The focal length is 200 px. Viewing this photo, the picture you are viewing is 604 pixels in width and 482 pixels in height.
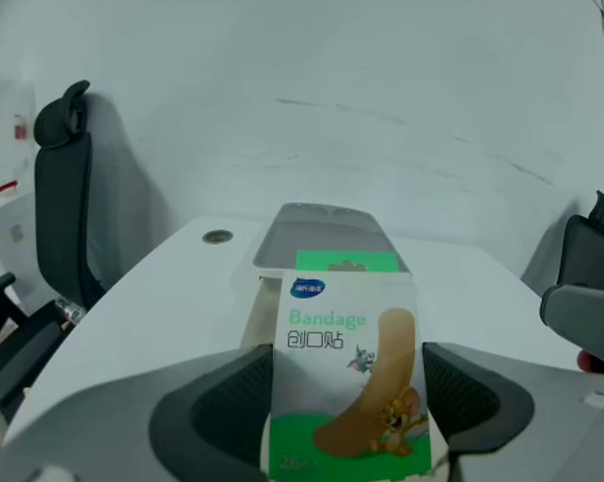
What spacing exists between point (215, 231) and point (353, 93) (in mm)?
460

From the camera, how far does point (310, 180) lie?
0.517m

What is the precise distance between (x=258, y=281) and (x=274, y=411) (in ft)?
0.527

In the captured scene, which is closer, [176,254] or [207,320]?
[207,320]

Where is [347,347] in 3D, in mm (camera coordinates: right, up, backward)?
(18, -46, -79)

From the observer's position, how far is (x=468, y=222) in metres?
0.520

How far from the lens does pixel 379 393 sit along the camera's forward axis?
0.067 m

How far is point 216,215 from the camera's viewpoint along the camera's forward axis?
0.579 m

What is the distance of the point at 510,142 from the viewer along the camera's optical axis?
1.281 ft

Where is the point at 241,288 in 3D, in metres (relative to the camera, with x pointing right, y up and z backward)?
(-0.098, -0.074, -0.324)

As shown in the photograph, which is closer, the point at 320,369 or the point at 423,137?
the point at 320,369

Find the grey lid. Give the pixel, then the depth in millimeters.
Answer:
[322, 227], 339 millimeters

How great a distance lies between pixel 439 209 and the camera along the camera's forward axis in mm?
515

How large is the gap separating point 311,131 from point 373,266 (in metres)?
0.456

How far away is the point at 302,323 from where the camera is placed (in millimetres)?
86

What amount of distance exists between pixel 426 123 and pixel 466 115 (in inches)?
5.26

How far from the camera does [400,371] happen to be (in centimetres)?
7.0

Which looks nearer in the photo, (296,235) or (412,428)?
(412,428)
